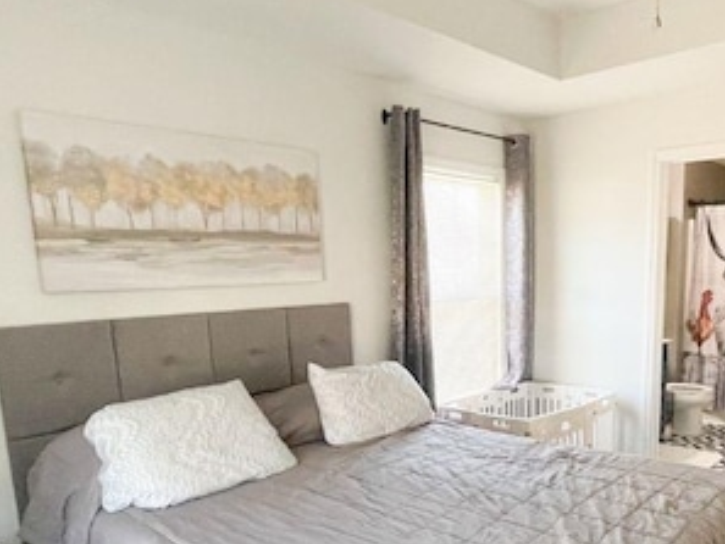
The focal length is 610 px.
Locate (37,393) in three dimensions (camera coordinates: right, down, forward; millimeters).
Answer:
(-1114, 455, 2275)

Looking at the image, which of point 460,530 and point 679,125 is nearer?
point 460,530

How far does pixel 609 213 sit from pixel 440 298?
3.88ft

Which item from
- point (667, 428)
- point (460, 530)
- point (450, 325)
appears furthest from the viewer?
point (667, 428)

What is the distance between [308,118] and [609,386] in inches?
95.9

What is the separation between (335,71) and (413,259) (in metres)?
0.97

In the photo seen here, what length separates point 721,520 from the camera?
5.01 feet

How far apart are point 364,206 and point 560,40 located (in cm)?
130

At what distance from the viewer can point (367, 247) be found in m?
3.29

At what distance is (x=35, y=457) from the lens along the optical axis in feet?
7.34

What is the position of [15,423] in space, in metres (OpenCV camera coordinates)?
(-1.17, 0.55, 2.22)

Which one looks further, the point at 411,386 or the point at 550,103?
the point at 550,103

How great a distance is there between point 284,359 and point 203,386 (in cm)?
47

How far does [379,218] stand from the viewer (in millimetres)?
3353

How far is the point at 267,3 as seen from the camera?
2.47 m

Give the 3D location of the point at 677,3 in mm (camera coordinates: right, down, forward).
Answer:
(1420, -1162, 2801)

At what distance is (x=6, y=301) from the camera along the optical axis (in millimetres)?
2271

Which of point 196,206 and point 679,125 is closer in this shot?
point 196,206

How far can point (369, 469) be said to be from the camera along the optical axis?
2205 millimetres

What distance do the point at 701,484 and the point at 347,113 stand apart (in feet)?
7.67

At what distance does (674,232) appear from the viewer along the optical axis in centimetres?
516

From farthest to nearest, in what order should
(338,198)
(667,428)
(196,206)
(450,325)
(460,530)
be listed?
(667,428) → (450,325) → (338,198) → (196,206) → (460,530)

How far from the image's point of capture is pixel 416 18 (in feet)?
8.43
